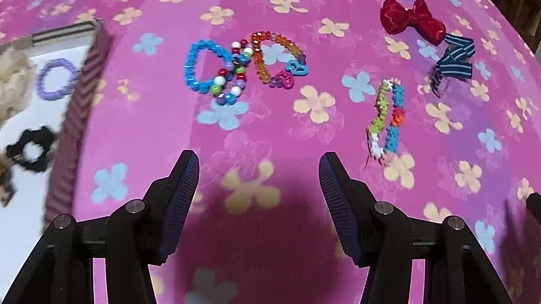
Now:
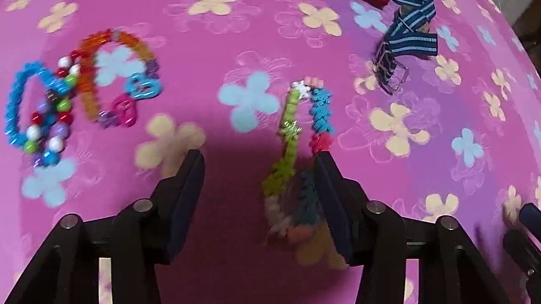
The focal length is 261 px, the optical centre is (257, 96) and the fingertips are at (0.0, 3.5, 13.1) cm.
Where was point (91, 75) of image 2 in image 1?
[260, 56]
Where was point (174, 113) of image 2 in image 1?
[316, 86]
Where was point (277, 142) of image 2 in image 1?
[375, 110]
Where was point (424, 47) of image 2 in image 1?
[461, 72]
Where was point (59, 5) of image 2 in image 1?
[216, 8]
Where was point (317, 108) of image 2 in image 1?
[396, 95]
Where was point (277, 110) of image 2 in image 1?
[374, 94]
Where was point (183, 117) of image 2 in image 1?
[321, 89]
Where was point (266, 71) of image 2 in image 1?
[367, 72]
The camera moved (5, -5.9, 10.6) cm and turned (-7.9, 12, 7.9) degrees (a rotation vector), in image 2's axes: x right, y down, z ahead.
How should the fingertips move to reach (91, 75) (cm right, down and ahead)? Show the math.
Match in image 1: (260, 56)
Lens distortion: too large to triangulate
Depth ≈ 14.5 cm
Right of the camera ≈ -10.8 cm
Down from the camera ≈ -1.3 cm
From the fingertips = (right, down, depth) − fingertips = (-10.8, -1.3, 14.5) − (0.0, 3.5, 13.1) = (-10.8, -4.8, 1.4) cm
Between the fingers? no
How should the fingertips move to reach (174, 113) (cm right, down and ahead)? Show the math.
Match in image 1: (316, 86)
Lens distortion: small
Corrected for the turn = (316, 86) rotated by (7.9, -12, -7.9) degrees = (257, 46)
Parallax in x = 257 − 174 = 83 px
Pixels from centre = 257 − 257 = 0 px
Depth = (focal length × move right − pixels from centre × move ahead) / parallax = (261 × 5 − 0 × 10.6) / 83 = (1305 − 0) / 83 = 1305 / 83 = 15.7 cm
Right of the camera = (x − centre x) × depth / focal length = (174 − 257) × 15.7 / 261 = -5.0 cm
Down from the camera = (y − centre y) × depth / focal length = (113 − 96) × 15.7 / 261 = 1.0 cm
From the fingertips = (right, down, depth) − fingertips = (-5.0, 1.0, 15.7) − (0.0, 3.5, 13.1) = (-5.0, -2.5, 2.6) cm
Between the fingers? no
